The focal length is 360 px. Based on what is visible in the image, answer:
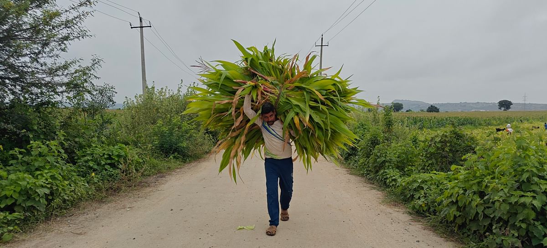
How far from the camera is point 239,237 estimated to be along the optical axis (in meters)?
4.36

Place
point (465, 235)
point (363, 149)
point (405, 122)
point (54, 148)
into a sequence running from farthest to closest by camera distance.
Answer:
point (405, 122)
point (363, 149)
point (54, 148)
point (465, 235)

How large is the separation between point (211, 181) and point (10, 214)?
156 inches

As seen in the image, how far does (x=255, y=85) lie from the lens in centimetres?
450

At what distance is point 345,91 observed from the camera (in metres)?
5.00

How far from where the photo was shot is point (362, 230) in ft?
15.1

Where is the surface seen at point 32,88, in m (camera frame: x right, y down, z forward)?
(-4.37, -0.65, 6.49)

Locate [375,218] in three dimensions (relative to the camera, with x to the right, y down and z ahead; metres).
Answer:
(1.48, 1.37, 5.18)

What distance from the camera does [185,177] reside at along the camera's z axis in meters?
8.78

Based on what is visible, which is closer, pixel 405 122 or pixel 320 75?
pixel 320 75

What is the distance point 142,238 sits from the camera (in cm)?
435

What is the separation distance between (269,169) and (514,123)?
3036 millimetres

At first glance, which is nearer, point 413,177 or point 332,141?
point 332,141

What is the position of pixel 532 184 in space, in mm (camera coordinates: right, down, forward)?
(2585, 603, 3568)

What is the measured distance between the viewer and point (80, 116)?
7.58 meters

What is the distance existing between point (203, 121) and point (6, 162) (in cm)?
348

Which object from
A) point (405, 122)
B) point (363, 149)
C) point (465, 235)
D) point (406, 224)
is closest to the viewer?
point (465, 235)

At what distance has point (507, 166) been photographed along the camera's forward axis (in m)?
3.82

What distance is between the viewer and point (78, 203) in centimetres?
579

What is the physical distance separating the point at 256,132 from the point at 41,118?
4.29 m

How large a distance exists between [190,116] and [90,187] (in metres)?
9.13

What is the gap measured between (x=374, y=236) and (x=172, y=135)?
841cm

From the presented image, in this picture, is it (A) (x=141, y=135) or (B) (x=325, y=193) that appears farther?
(A) (x=141, y=135)
